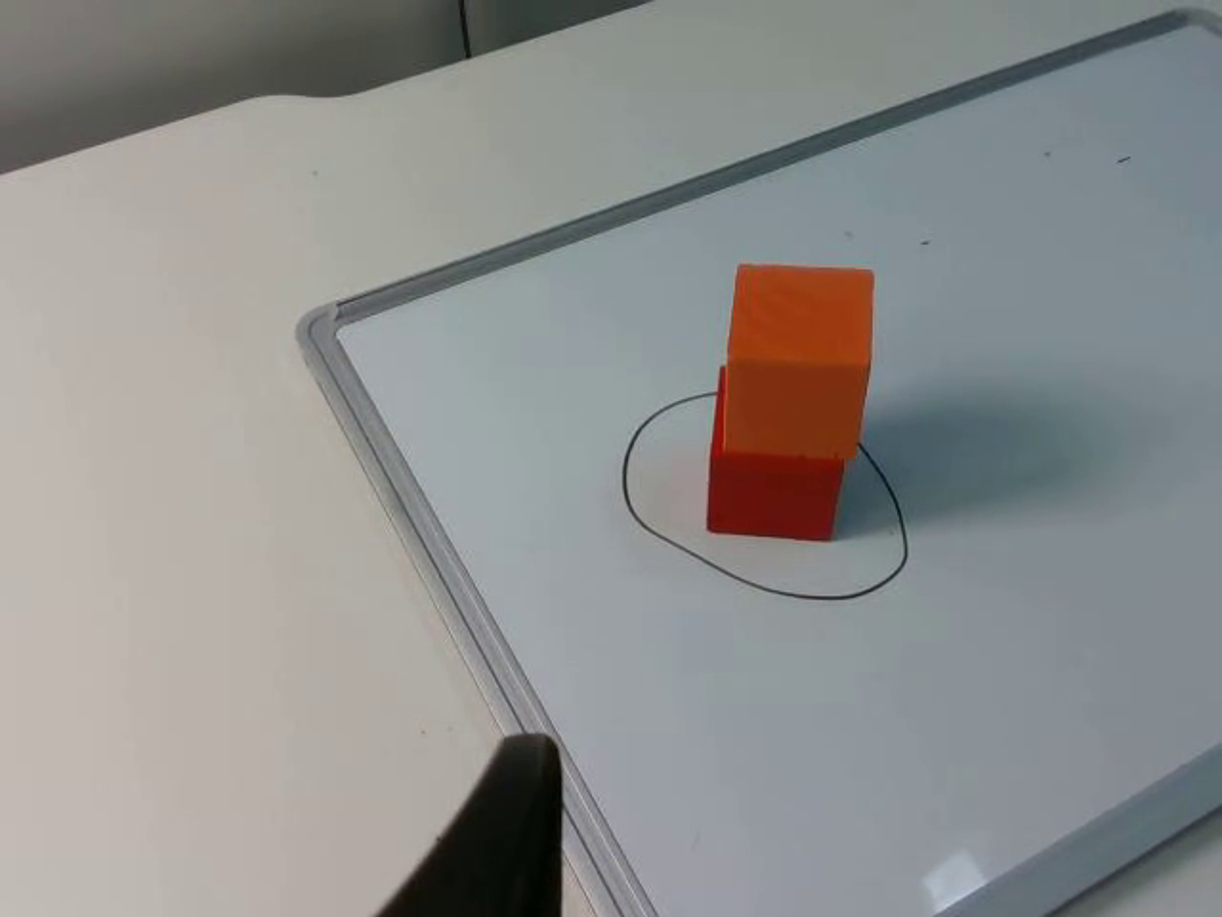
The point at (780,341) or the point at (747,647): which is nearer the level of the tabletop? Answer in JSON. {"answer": "point at (747,647)"}
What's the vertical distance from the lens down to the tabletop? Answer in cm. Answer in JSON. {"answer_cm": 38.0}
